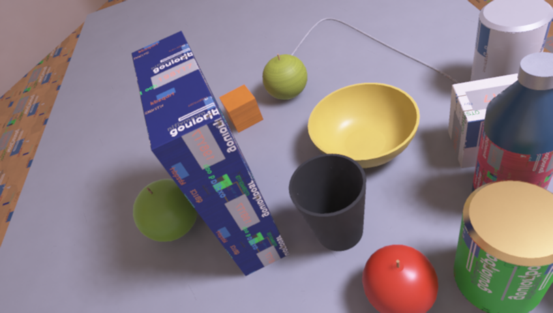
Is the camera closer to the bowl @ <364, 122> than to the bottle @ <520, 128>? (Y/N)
N.

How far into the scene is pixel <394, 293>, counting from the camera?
Looks like 32.6 centimetres.

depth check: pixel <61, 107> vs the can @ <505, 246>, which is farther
That's pixel <61, 107>.

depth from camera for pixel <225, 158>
Maybe 30.9 centimetres.

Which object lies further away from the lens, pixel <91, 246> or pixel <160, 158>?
Looks like pixel <91, 246>.

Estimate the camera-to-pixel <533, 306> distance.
Roughly 33.0 centimetres from the viewpoint.

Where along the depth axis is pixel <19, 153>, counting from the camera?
209.5 centimetres from the camera.

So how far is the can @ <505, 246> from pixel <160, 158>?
About 25.7 centimetres, straight-line.

